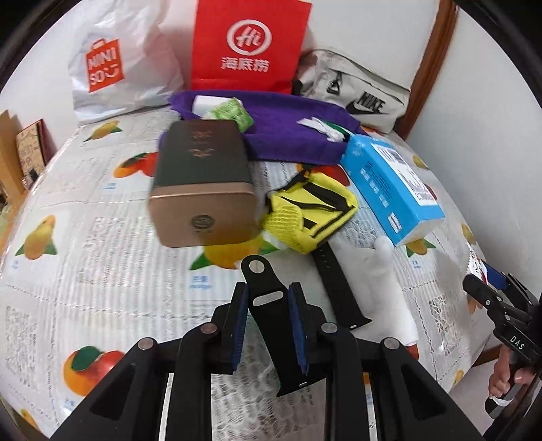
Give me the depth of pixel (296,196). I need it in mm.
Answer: 211 millimeters
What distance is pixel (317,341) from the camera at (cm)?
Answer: 7.5 centimeters
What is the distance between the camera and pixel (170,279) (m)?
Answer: 0.154 meters
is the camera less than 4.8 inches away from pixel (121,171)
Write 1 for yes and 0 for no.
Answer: 0
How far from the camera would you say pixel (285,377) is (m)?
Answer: 0.101 meters
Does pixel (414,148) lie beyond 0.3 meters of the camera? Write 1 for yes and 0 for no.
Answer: 1
